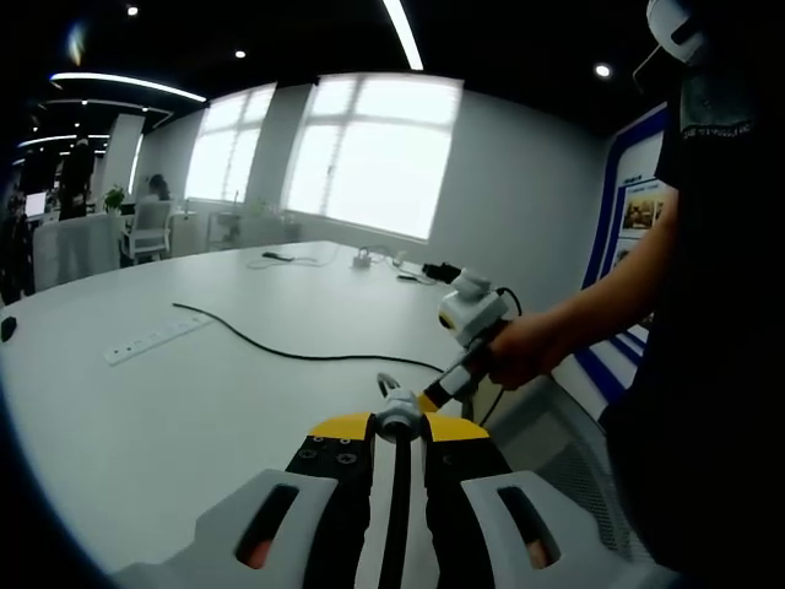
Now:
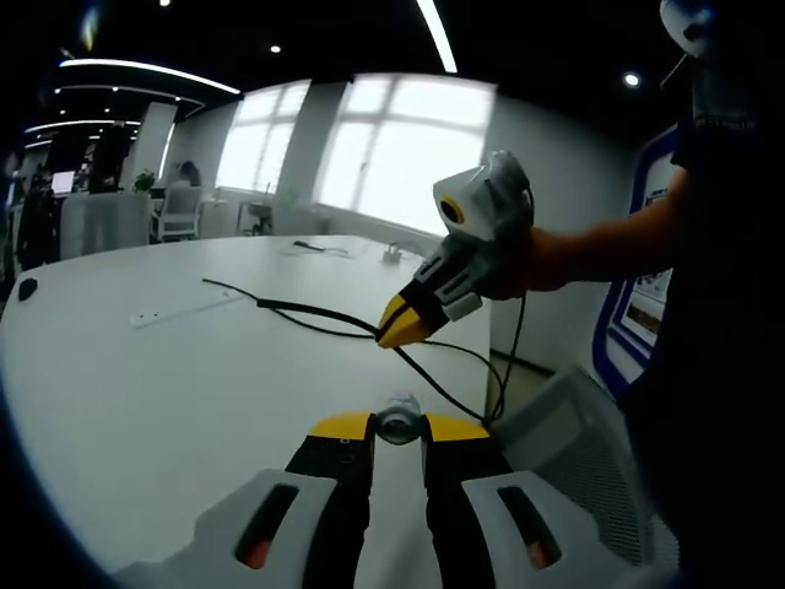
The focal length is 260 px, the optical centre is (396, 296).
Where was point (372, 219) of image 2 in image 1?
[341, 222]
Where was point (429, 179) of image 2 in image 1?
[398, 181]
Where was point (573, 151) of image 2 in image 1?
[542, 143]
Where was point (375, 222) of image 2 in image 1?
[345, 225]
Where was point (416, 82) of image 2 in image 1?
[381, 81]
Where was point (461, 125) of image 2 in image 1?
[428, 123]
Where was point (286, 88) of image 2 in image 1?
[251, 93]
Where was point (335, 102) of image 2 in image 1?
[300, 105]
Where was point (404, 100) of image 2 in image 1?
[369, 99]
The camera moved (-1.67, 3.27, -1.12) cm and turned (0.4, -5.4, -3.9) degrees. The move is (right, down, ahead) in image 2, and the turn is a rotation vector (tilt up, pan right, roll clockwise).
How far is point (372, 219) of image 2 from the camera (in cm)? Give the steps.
In image 1: (341, 222)
Lens distortion: small
With the camera's turn undone = (341, 222) rotated by (-0.4, 5.4, 3.9) degrees = (371, 222)
Shift in y = 222 - 219 = 3 px, too small to triangulate
Depth by eye ~ 272.0 cm
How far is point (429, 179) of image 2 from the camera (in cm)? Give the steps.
In image 1: (398, 181)
Lens distortion: too large to triangulate
Depth by eye ~ 241.1 cm
